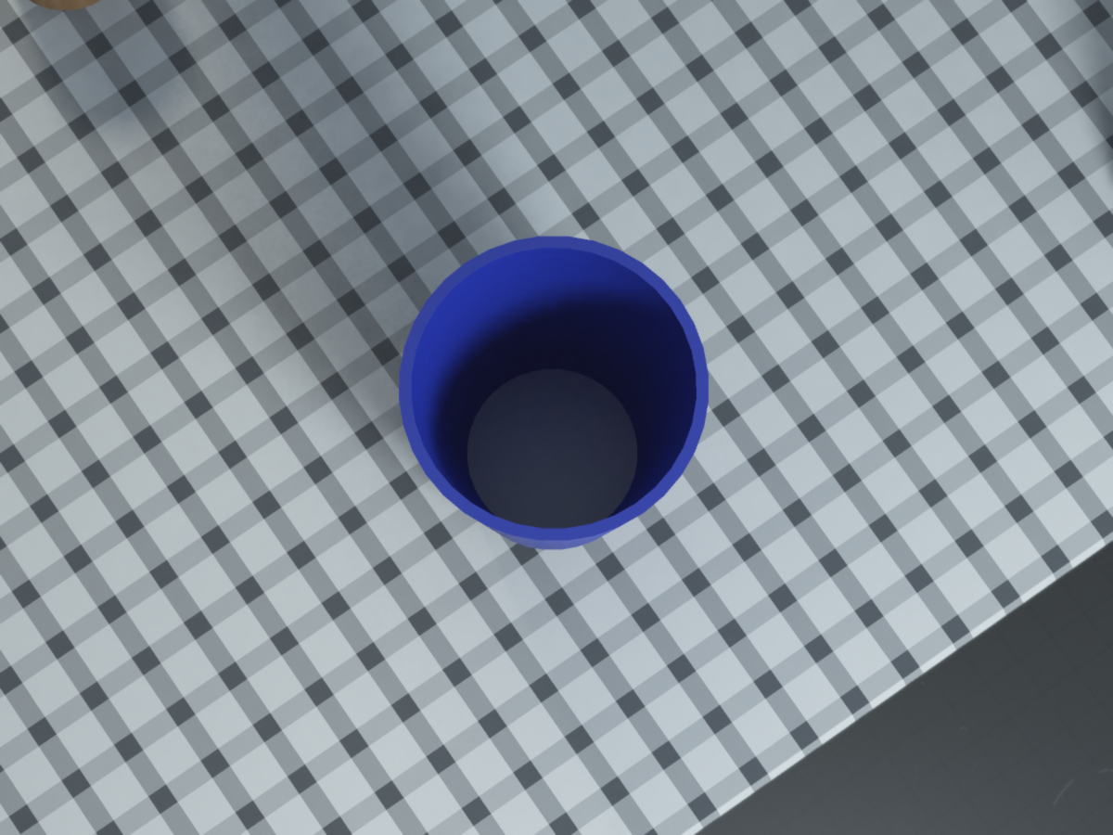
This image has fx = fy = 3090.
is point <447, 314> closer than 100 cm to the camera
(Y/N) Y
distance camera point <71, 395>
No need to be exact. 85 cm
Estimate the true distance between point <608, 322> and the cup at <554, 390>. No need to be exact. 6 cm
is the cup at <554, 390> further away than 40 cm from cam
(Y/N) Y
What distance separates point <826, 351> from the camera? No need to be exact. 85 cm
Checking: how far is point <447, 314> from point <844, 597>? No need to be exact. 15 cm
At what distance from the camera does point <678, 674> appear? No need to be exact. 84 cm
